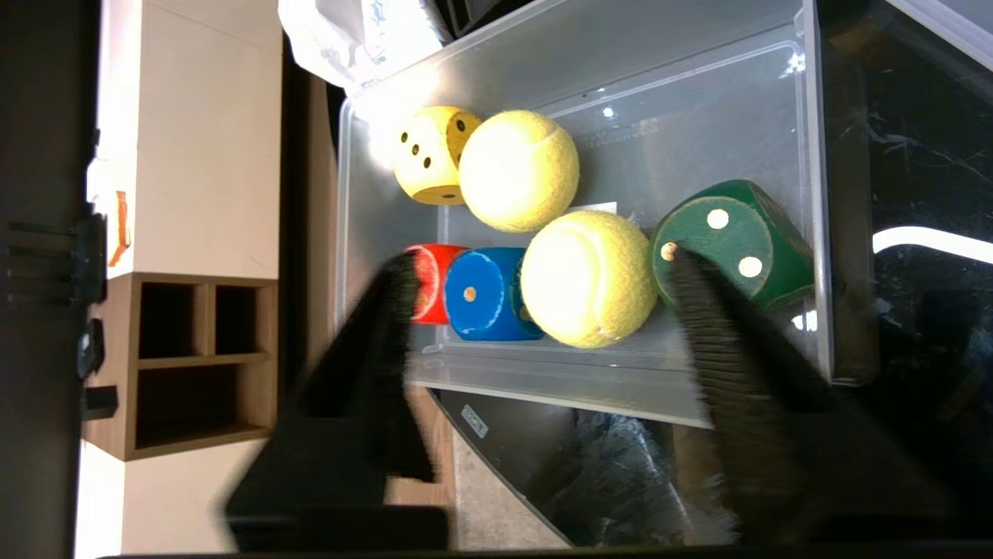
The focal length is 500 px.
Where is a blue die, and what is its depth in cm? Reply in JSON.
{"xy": [484, 295], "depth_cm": 26.0}
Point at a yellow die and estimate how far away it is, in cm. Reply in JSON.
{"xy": [425, 154], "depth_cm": 29.6}
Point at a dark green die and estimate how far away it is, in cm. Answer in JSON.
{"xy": [737, 245], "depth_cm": 18.1}
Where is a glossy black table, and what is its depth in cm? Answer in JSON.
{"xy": [901, 139], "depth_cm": 19.5}
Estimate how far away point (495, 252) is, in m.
0.264
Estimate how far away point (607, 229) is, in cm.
21.8
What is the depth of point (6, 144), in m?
0.983
